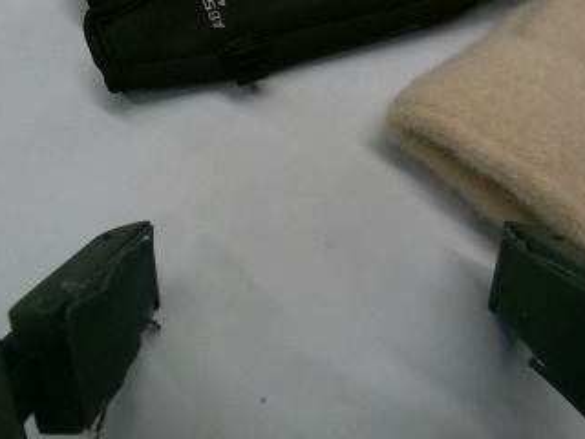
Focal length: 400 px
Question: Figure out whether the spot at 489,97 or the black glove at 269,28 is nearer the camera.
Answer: The spot at 489,97.

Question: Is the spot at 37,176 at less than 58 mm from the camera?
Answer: No.

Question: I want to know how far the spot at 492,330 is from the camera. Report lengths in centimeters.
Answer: 10.2 cm.

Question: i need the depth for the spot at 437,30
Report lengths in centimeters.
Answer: 15.3 cm.

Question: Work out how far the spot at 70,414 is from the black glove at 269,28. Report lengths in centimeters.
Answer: 12.3 cm.

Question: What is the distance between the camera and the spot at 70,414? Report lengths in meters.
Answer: 0.060 m.

